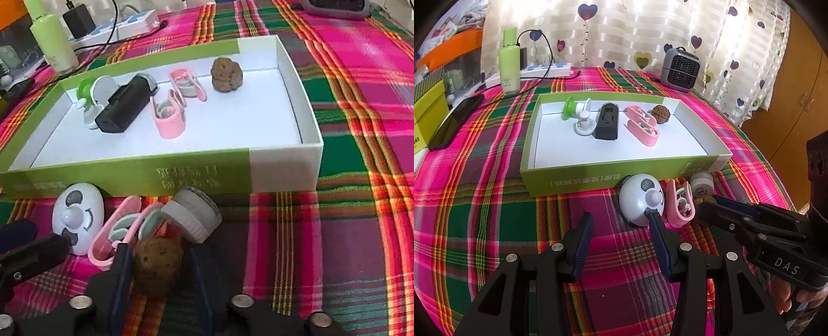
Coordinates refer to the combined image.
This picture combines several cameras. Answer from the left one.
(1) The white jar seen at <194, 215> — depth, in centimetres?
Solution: 12.0 cm
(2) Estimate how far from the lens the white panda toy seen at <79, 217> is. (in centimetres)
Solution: 13.3 cm
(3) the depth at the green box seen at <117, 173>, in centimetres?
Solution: 14.4 cm
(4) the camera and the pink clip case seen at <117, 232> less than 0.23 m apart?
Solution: Yes
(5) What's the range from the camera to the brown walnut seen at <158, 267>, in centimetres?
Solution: 10.8 cm
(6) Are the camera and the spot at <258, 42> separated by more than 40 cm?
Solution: No
